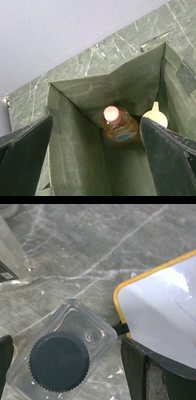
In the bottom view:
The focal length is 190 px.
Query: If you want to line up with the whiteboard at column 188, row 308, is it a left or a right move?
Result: That's right.
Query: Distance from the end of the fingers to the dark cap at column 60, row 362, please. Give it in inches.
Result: Around 1.6 in to the dark cap at column 60, row 362.
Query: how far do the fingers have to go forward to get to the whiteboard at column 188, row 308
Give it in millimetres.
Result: About 66 mm along the axis.
